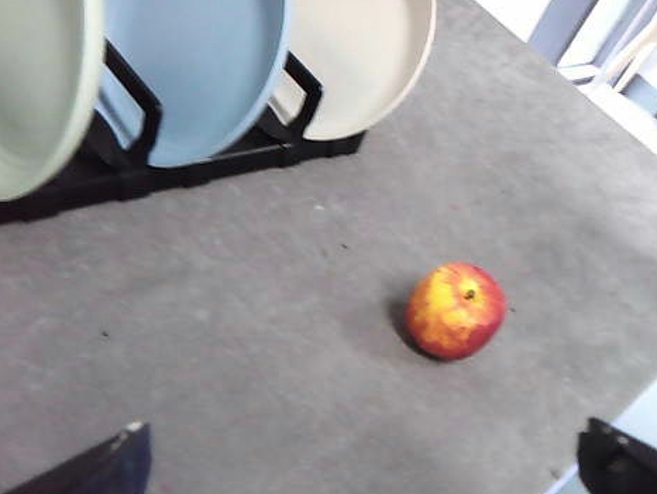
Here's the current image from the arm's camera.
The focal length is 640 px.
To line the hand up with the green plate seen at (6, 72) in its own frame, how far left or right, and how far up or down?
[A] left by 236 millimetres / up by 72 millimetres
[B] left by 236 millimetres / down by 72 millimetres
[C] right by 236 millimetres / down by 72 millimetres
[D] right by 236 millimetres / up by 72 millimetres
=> [A]
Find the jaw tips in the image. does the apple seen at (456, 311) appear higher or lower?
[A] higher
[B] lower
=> [A]
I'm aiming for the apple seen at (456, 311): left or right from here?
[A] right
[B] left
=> [A]
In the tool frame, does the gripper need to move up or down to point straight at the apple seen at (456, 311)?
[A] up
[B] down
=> [B]
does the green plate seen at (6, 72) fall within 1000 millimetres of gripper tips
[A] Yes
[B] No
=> [A]
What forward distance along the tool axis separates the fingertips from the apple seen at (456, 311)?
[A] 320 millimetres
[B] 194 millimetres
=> [A]
